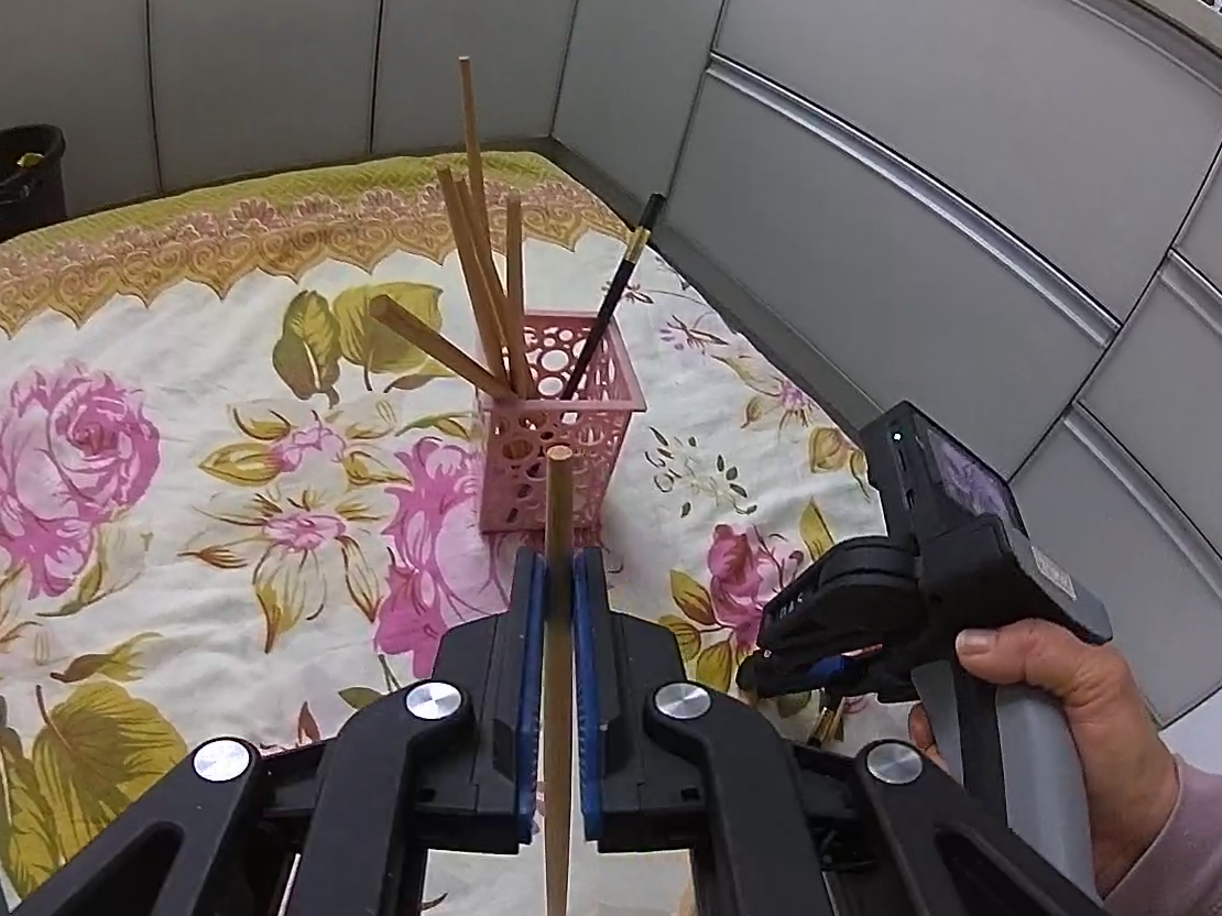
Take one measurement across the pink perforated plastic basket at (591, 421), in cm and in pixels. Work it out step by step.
Actual size ~ 7.0 cm
Edge pixels: (481, 422), (629, 420)
Apparent size = sqrt((629 - 481)**2 + (422 - 420)**2) = 148 px
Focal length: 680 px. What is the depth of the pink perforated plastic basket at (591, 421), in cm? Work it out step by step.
Depth = focal length * actual size / apparent size = 680 * 7.0 / 148 = 32.2 cm
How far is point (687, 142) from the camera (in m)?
1.062
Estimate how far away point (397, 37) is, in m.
1.045
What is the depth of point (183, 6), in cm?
78.9
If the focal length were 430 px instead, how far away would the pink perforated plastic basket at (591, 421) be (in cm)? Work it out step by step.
Depth = focal length * actual size / apparent size = 430 * 7.0 / 148 = 20.3 cm
